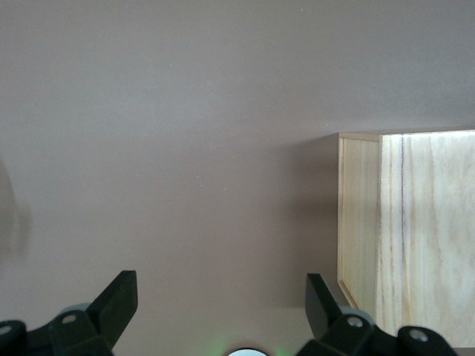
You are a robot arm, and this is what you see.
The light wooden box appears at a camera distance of 42.2 cm.
